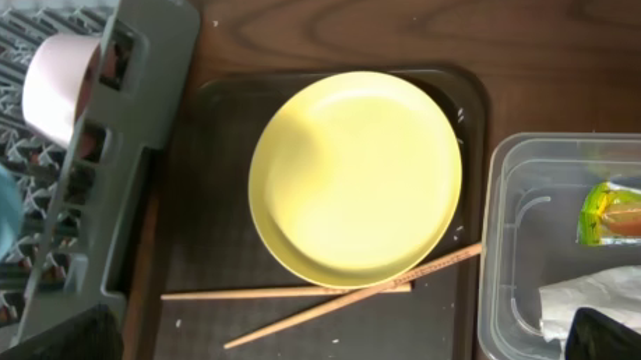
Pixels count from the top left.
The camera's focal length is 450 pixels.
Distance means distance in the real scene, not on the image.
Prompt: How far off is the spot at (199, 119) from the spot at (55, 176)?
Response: 16.4cm

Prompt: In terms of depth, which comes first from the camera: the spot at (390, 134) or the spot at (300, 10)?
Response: The spot at (390, 134)

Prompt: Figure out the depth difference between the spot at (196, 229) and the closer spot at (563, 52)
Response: 9.0cm

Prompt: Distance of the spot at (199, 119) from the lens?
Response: 47.2cm

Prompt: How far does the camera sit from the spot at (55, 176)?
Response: 48.3cm

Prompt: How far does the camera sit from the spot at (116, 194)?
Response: 43.2cm

